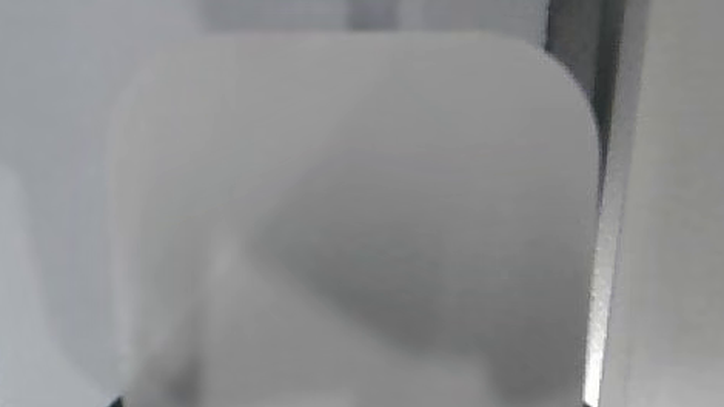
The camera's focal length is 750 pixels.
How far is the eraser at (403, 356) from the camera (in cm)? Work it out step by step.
Actual size ~ 5.9 cm
Endpoints: (127, 356), (583, 356)
Apparent size = 583 - 127 = 456 px
Distance from the camera = focal length * actual size / apparent size = 750 * 5.9 / 456 = 9.7 cm
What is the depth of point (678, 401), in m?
0.180
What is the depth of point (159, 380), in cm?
10.0
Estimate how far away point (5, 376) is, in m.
0.173
